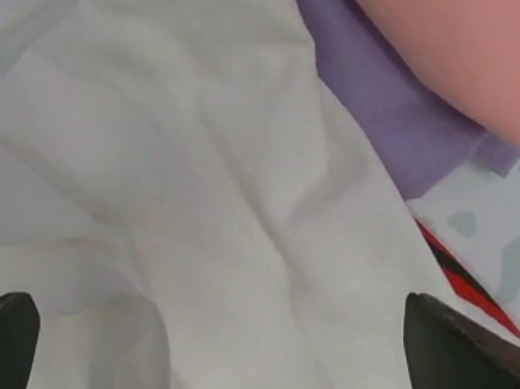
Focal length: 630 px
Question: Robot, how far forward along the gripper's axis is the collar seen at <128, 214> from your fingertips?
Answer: approximately 3.1 inches

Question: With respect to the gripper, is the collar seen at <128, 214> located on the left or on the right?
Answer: left

